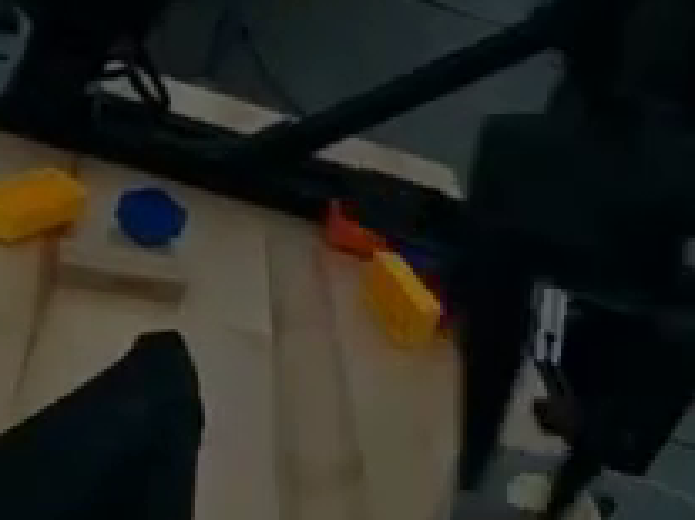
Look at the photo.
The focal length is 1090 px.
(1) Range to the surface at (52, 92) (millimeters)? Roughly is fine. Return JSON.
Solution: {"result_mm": 755}
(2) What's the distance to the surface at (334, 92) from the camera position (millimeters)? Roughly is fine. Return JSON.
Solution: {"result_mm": 3414}
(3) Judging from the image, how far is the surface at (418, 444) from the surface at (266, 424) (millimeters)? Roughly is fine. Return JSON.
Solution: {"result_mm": 93}
